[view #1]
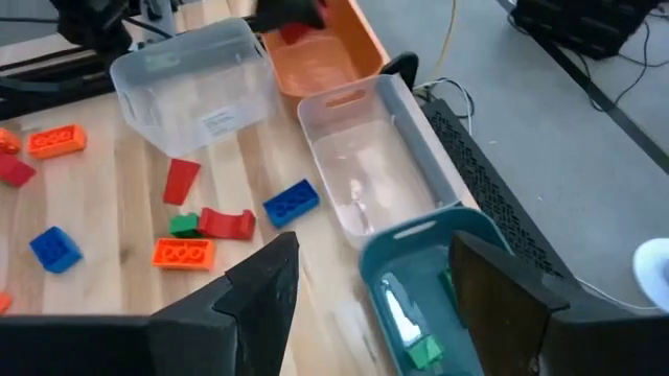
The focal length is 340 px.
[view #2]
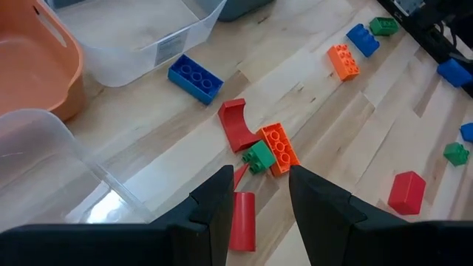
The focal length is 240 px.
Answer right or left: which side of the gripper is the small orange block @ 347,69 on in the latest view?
right
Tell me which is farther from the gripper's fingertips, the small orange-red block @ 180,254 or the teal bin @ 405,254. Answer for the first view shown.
small orange-red block
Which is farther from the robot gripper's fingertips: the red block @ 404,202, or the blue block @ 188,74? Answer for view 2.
red block
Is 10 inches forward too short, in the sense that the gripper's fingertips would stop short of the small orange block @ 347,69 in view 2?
yes
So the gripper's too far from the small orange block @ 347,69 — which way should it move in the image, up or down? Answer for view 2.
up
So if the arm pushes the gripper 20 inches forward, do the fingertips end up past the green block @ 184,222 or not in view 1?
yes
